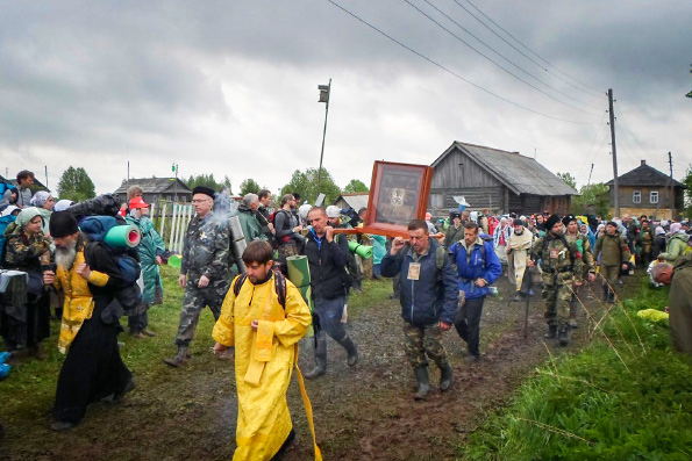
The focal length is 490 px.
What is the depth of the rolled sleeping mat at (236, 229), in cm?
646.5
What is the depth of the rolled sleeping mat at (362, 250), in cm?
589.6
